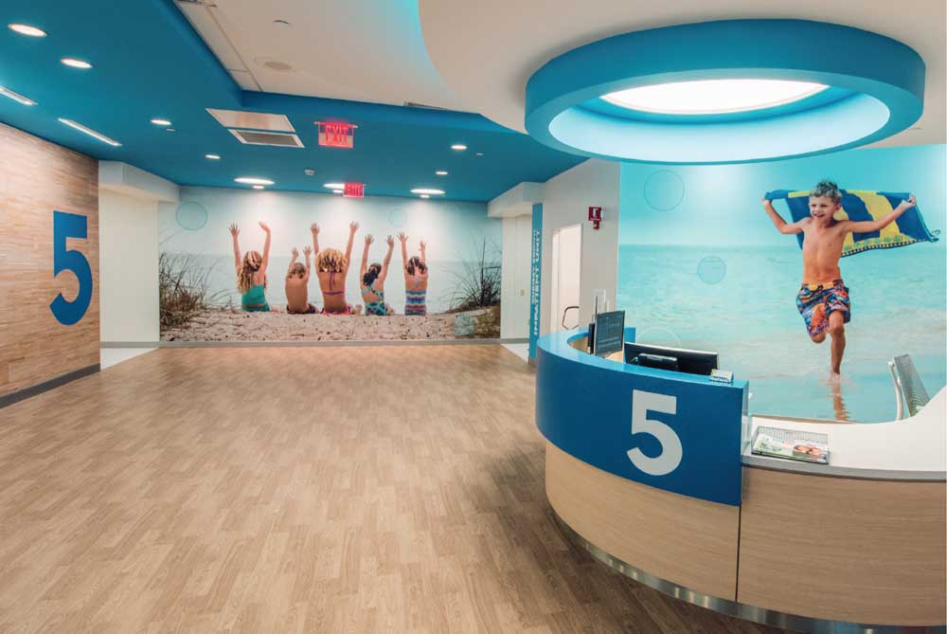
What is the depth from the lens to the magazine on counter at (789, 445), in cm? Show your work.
Edge pixels: (751, 440), (828, 449)
Actual size across the view ≈ 37.5 cm
Apparent size = √((828 − 751)² + (449 − 440)²) = 78 px
Focal length ≈ 540 px
Distance = focal length × actual size ÷ apparent size = 540 × 37.5 ÷ 78 = 259.6 cm
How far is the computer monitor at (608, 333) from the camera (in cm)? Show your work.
Edge pixels: (608, 311), (608, 356)
Actual size across the view ≈ 34.6 cm
Apparent size = 356 − 311 = 45 px
Distance = focal length × actual size ÷ apparent size = 540 × 34.6 ÷ 45 = 415.2 cm
